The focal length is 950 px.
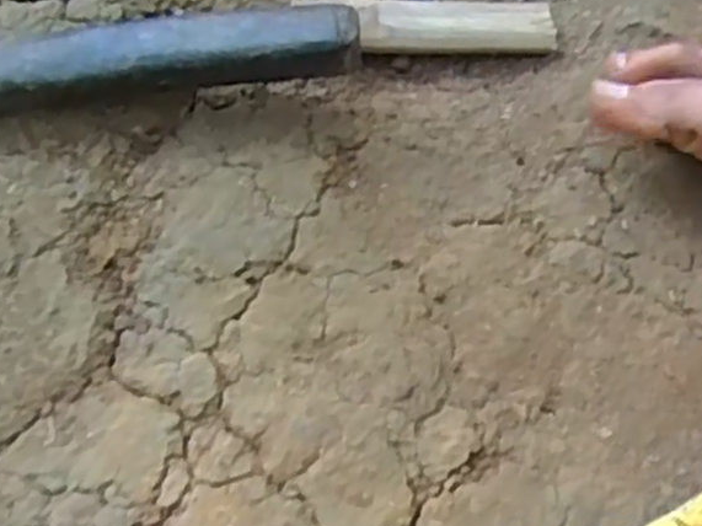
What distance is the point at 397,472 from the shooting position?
0.416 meters

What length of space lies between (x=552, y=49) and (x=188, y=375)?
26.6 cm

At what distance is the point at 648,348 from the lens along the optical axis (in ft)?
1.508

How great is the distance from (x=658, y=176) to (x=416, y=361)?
16.2 cm

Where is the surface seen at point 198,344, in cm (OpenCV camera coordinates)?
(-6.9, 3.7, 42.8)

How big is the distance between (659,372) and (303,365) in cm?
16.7

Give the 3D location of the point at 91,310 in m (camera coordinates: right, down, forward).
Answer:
(-0.119, 0.022, 0.432)

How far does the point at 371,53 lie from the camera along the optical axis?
51.6 centimetres

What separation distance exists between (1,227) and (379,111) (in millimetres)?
200

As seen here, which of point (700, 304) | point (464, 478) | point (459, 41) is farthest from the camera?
point (459, 41)

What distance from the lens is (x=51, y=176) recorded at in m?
0.459

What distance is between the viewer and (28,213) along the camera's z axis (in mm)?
448

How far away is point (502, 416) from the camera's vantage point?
0.438m

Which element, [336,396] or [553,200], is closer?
[336,396]

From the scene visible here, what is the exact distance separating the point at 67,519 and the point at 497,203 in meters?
0.254

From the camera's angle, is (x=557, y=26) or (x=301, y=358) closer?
(x=301, y=358)

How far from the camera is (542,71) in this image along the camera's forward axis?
52.4 cm

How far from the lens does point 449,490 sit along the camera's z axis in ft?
1.373

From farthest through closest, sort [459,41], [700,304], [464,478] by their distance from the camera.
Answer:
[459,41] > [700,304] > [464,478]

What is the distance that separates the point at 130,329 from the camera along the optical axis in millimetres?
429

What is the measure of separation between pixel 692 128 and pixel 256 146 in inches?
8.06

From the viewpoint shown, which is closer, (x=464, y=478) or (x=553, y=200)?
(x=464, y=478)

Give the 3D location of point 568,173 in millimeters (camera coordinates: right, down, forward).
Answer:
(111, -45, 495)
